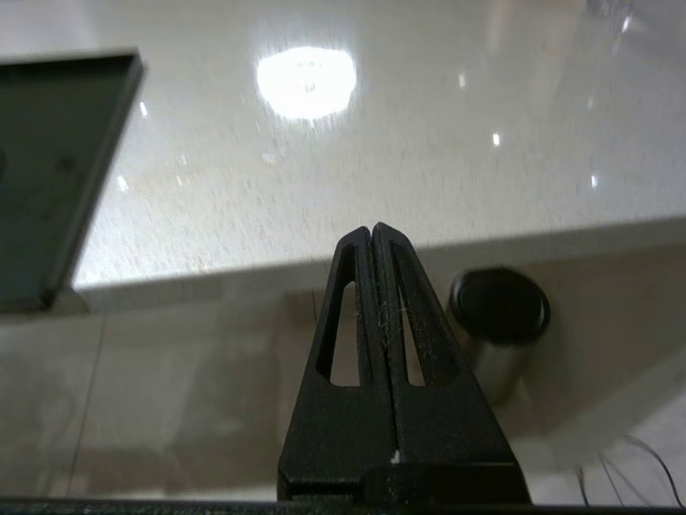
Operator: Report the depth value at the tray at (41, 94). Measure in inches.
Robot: 19.3 in
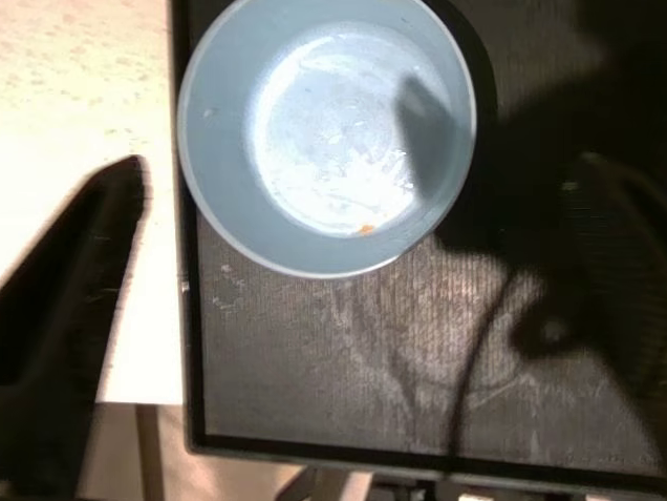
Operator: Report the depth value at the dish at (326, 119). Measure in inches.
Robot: 12.3 in
